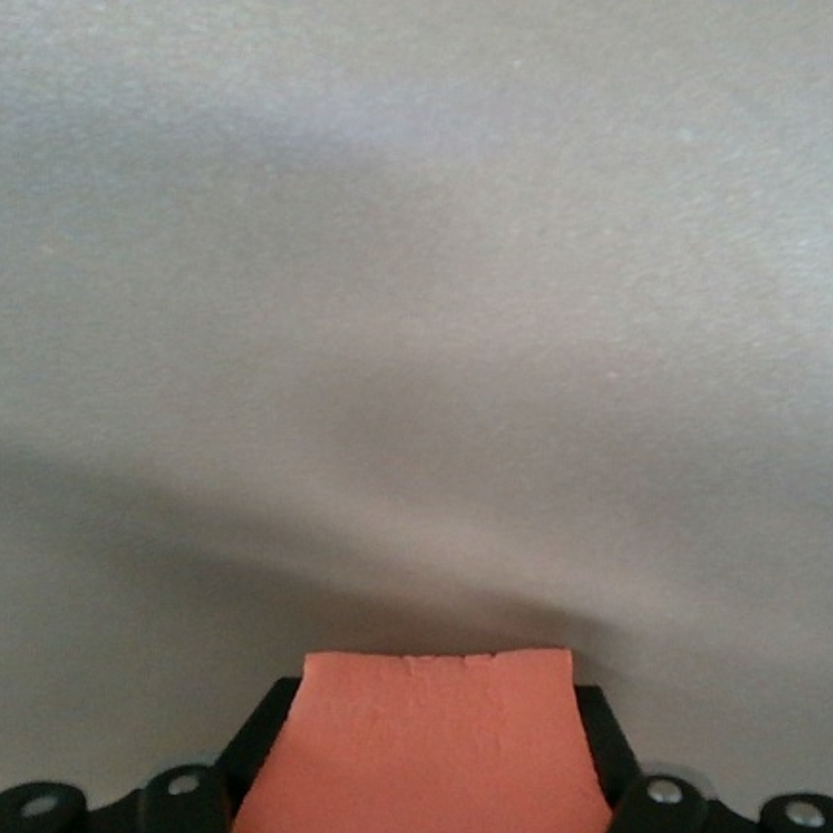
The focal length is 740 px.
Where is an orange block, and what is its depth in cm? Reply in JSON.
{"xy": [424, 776], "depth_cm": 11.9}
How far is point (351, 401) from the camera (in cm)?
13.4
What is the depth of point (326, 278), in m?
0.13
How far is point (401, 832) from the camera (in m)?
0.11
